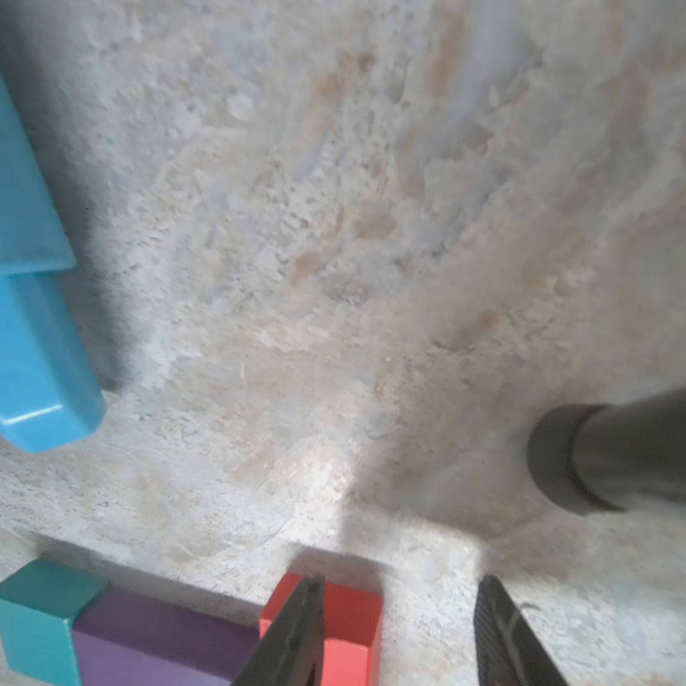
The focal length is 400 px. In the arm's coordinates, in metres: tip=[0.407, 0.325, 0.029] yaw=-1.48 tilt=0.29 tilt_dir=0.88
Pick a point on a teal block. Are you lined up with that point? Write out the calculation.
Teal block: pixel (47, 593)
Going straight down, the gripper lands at: (411, 553)
Error right in the picture ≈ -0.115 m
Error up in the picture ≈ -0.025 m
Picture right, in the arm's axes = (cos(yaw), sin(yaw)) = (cos(-1.48), sin(-1.48)) = (0.091, -0.996)
Picture up, in the arm's axes = (-sin(yaw), cos(yaw)) = (0.996, 0.091)
Move = error right × picture right + error up × picture up = -0.115 × (0.091, -0.996) + (-0.025) × (0.996, 0.091) = (-0.035, 0.112) m
Target = tip + move = (0.407, 0.325) + (-0.035, 0.112) = (0.372, 0.437) m
Length of the move = √((-0.035)² + 0.112²) = 0.117 m
Lined up (within 0.02 m)? 0.117 ≥ 0.02, so no
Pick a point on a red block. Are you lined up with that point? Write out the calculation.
Red block: pixel (353, 608)
Going straight down, the gripper lands at: (411, 553)
Error right in the picture ≈ -0.014 m
Error up in the picture ≈ -0.014 m
Picture right, in the arm's axes = (cos(yaw), sin(yaw)) = (cos(-1.48), sin(-1.48)) = (0.091, -0.996)
Picture up, in the arm's axes = (-sin(yaw), cos(yaw)) = (0.996, 0.091)
Move = error right × picture right + error up × picture up = -0.014 × (0.091, -0.996) + (-0.014) × (0.996, 0.091) = (-0.015, 0.013) m
Target = tip + move = (0.407, 0.325) + (-0.015, 0.013) = (0.392, 0.338) m
Length of the move = √((-0.015)² + 0.013²) = 0.01985 m
Lined up (within 0.02 m)? 0.01985 < 0.02, so yes
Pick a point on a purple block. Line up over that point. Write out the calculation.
Purple block: pixel (153, 649)
Going straight down, the gripper lands at: (411, 553)
Error right in the picture ≈ -0.074 m
Error up in the picture ≈ -0.032 m
Picture right, in the arm's axes = (cos(yaw), sin(yaw)) = (cos(-1.48), sin(-1.48)) = (0.091, -0.996)
Picture up, in the arm's axes = (-sin(yaw), cos(yaw)) = (0.996, 0.091)
Move = error right × picture right + error up × picture up = -0.074 × (0.091, -0.996) + (-0.032) × (0.996, 0.091) = (-0.039, 0.071) m
Target = tip + move = (0.407, 0.325) + (-0.039, 0.071) = (0.368, 0.396) m
Length of the move = √((-0.039)² + 0.071²) = 0.081 m
Lined up before moving (within 0.02 m)? 0.081 ≥ 0.02, so no
